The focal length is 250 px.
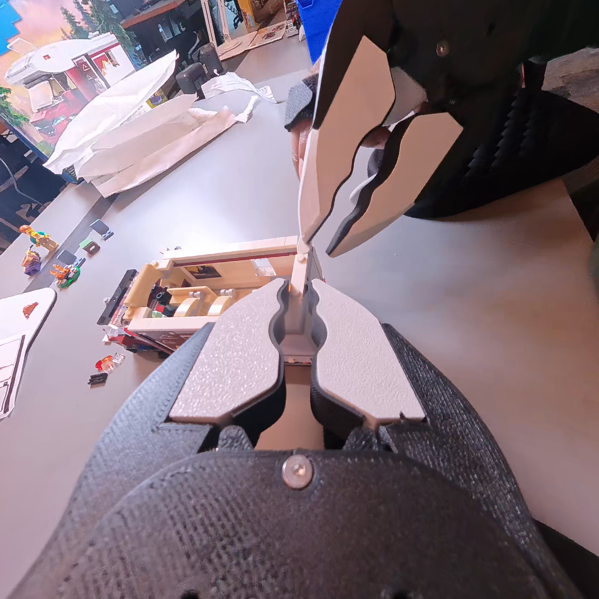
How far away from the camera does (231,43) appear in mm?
923

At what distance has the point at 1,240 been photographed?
146.2 centimetres

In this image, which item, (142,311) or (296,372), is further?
(296,372)

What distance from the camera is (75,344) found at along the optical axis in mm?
263

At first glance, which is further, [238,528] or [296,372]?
[296,372]

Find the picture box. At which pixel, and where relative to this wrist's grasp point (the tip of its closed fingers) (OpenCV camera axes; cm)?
(58, 71), offset (-40.7, -37.7, 28.1)

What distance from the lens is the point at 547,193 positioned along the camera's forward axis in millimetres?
204

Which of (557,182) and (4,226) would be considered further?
(4,226)

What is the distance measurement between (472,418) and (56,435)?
300mm

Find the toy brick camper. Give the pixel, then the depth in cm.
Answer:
(194,291), 16.7 cm

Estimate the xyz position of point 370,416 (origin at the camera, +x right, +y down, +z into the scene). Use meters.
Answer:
(0.018, 0.030, 0.064)

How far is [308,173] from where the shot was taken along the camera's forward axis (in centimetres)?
13.2

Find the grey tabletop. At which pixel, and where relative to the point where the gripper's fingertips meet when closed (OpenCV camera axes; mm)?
(454, 308), offset (110, 15, 33)

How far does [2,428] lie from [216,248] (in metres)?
0.271

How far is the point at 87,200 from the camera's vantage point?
1.472ft

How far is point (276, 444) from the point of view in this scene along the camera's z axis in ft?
0.535

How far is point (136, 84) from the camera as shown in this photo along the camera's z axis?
0.373m

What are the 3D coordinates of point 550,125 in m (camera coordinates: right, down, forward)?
(0.214, -0.149, 0.215)

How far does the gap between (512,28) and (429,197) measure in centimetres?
11.1

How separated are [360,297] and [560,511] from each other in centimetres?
15.0
